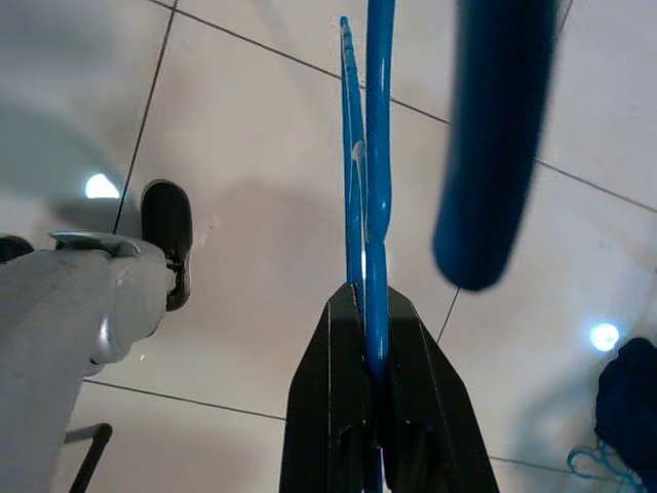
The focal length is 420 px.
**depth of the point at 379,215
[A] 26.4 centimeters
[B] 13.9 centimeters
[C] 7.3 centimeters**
[C]

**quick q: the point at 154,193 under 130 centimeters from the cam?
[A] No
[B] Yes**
[B]

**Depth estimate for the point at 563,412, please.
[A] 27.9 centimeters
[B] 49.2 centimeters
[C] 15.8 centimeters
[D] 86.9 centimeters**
[D]

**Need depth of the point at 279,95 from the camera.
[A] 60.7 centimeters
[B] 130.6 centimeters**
[A]

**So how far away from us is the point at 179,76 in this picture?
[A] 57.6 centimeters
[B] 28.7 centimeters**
[A]

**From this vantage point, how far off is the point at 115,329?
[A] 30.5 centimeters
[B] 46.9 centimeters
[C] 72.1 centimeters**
[A]

